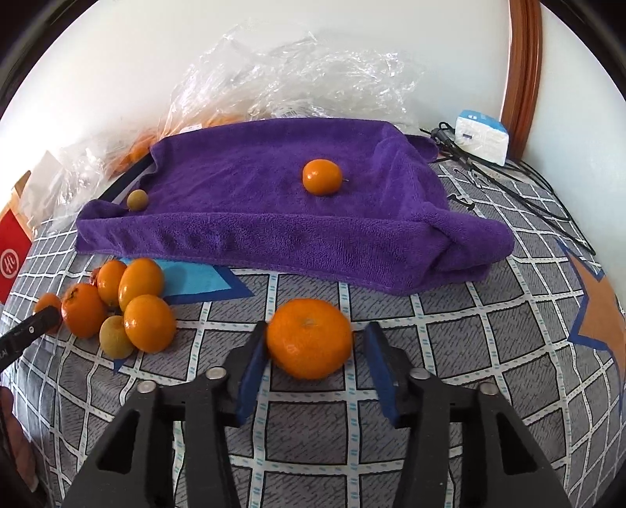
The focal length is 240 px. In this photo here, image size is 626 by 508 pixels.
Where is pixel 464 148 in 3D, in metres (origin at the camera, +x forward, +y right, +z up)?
(0.289, 0.226, 0.183)

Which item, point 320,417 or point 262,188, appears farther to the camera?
point 262,188

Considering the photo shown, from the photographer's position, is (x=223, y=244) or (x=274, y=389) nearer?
(x=274, y=389)

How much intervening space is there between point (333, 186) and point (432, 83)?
1.250ft

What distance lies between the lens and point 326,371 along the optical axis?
95 mm

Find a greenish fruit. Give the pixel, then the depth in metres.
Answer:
[137,200], 0.196 metres

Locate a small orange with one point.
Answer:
(322,177)

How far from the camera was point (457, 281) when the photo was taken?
0.137 meters

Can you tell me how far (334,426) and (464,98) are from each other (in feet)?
1.854

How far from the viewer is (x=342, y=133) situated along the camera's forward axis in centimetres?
26.0

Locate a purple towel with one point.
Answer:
(294, 211)

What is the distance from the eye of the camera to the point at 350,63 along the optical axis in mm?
258

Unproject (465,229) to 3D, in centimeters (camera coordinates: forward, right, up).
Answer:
(11.5, 8.1, 2.0)

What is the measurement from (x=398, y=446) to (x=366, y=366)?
1.76 inches

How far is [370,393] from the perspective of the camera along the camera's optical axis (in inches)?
4.02

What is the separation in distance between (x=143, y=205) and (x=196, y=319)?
0.542 feet

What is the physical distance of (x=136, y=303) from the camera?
107 millimetres

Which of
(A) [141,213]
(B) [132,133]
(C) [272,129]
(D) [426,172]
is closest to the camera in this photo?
(D) [426,172]

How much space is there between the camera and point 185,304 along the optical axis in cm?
13.9

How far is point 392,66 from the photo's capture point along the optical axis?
0.770 feet
